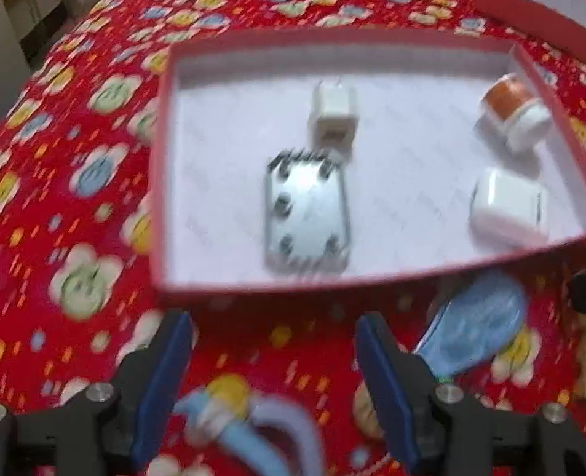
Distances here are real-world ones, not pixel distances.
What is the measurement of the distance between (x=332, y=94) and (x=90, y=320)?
188 millimetres

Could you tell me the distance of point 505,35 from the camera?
0.359 m

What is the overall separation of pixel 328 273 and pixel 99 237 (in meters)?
0.130

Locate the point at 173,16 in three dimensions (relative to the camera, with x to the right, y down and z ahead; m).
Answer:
(-0.135, -0.254, 0.365)

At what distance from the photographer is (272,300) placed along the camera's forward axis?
0.189m

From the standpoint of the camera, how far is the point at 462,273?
193 mm

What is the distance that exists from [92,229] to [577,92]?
437mm

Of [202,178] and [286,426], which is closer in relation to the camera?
[286,426]

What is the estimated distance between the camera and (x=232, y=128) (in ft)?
0.756

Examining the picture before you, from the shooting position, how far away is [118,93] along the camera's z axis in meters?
0.243

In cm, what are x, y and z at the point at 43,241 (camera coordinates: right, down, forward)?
(-14.9, 0.3, 19.1)

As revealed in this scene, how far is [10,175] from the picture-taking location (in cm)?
21.9

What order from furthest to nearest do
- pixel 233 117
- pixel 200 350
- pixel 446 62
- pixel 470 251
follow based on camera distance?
pixel 446 62, pixel 233 117, pixel 470 251, pixel 200 350

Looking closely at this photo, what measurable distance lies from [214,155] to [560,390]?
0.843 ft

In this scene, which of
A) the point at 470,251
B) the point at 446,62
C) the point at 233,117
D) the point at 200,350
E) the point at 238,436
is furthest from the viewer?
the point at 446,62

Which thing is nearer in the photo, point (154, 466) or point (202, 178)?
point (154, 466)

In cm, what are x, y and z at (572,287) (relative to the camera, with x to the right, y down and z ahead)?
(12.1, 2.3, 13.0)

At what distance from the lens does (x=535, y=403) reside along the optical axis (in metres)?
0.168

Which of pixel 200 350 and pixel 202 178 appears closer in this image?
pixel 200 350

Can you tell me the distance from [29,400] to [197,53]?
24.0 centimetres

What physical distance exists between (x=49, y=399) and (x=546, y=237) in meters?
0.293

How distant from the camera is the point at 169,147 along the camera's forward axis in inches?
8.16

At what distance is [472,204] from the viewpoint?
8.21 inches
